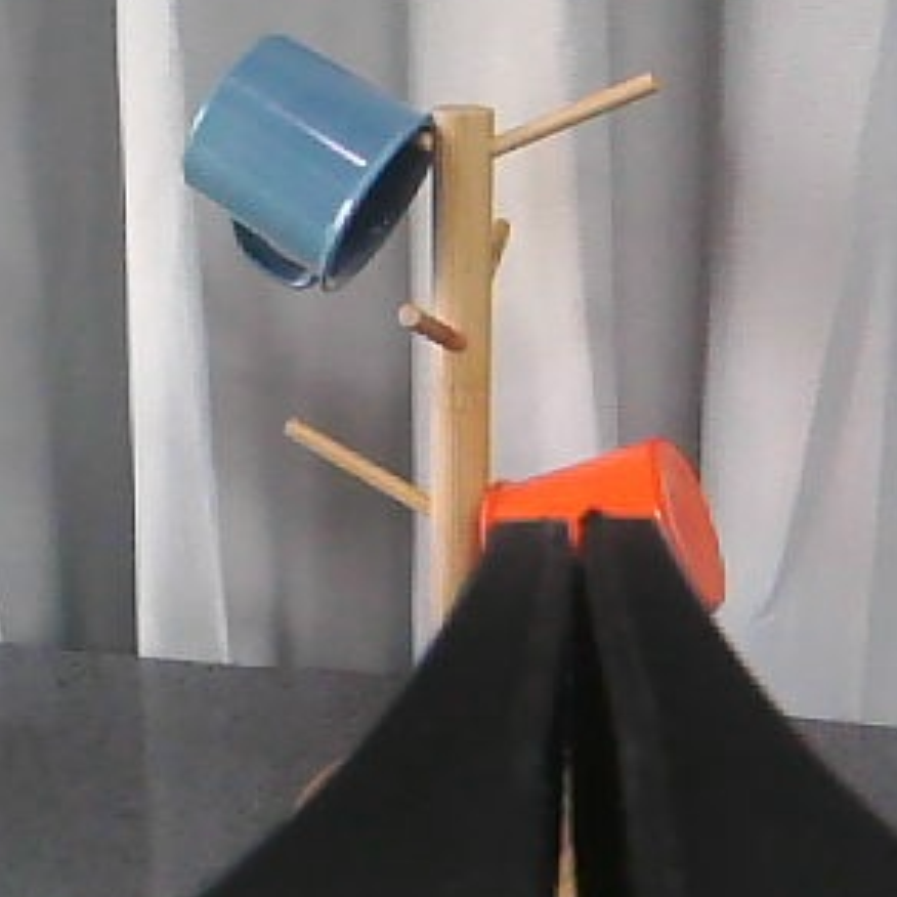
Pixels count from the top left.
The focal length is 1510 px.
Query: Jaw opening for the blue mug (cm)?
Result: 8.0 cm
